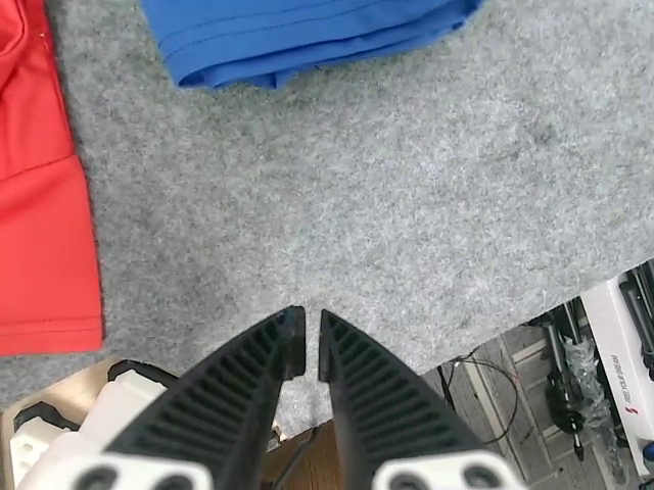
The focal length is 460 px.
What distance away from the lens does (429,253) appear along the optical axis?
10.29 inches

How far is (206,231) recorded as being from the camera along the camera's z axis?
23.9 cm

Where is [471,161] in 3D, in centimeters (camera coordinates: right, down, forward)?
(8.1, -4.3, 25.2)

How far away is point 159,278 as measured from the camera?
0.242 m

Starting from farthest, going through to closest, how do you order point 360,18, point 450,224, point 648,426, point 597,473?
point 597,473
point 648,426
point 450,224
point 360,18

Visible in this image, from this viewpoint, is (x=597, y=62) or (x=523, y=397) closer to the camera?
(x=597, y=62)

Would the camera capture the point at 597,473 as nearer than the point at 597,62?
No

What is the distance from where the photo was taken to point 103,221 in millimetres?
231

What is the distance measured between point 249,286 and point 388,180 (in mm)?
94

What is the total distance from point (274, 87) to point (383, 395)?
0.506 feet

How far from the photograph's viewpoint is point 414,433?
3.45 inches

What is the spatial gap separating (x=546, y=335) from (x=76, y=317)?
108.3 cm

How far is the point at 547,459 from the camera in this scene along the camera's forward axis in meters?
1.193

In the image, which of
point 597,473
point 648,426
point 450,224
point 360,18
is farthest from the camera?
point 597,473

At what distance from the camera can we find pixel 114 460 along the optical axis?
7.5 cm

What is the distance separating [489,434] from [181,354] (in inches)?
43.43

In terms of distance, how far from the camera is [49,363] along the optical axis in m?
0.244

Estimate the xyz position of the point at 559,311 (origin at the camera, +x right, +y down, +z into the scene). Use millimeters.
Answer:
(533, 159, 1047)

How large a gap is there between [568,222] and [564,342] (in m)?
0.925

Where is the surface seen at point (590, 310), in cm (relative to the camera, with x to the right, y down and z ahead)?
(57.2, 14.9, 99.6)

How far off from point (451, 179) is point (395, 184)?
0.031 m

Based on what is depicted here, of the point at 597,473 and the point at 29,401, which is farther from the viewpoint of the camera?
the point at 597,473

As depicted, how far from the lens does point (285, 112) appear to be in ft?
0.759
